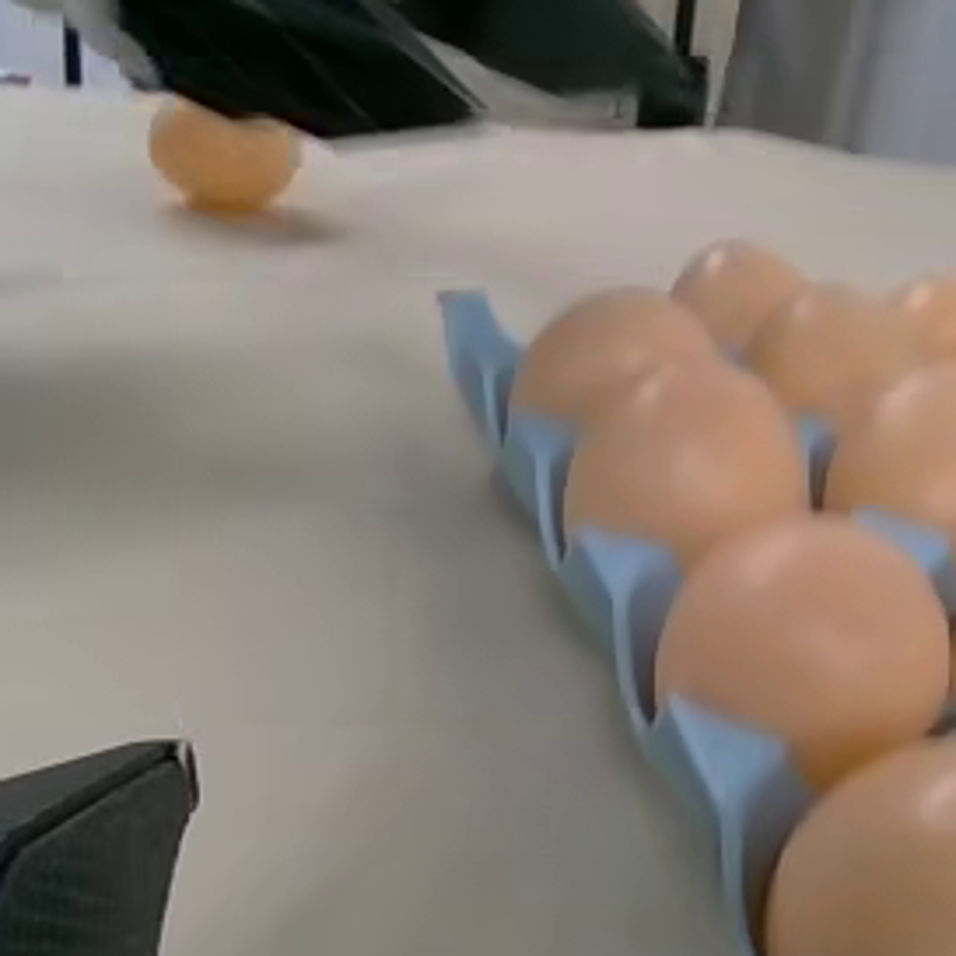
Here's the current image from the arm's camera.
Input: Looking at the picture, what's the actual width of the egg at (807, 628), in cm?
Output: I'd put it at 3.8 cm.
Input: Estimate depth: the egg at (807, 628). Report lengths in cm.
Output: The egg at (807, 628) sits about 17.7 cm away.
